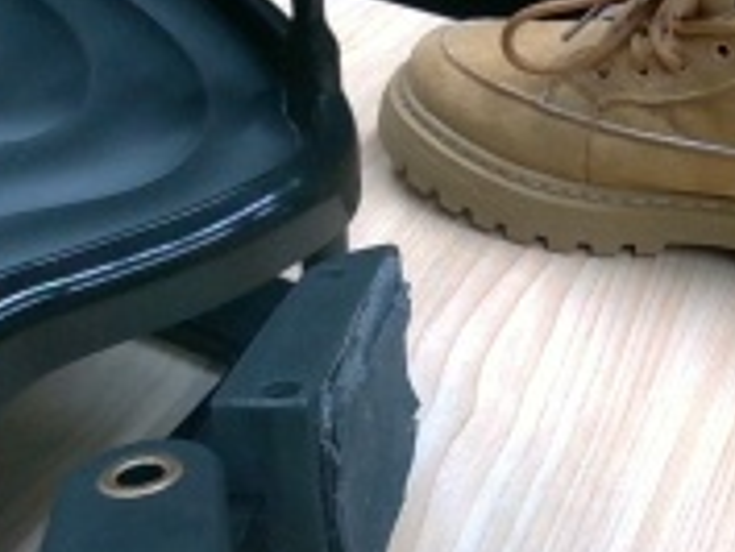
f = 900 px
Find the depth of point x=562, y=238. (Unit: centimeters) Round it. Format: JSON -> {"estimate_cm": 37}
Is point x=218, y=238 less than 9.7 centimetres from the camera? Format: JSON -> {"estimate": false}
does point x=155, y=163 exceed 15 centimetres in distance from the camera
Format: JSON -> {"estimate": true}
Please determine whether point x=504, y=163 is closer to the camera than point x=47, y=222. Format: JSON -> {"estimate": false}
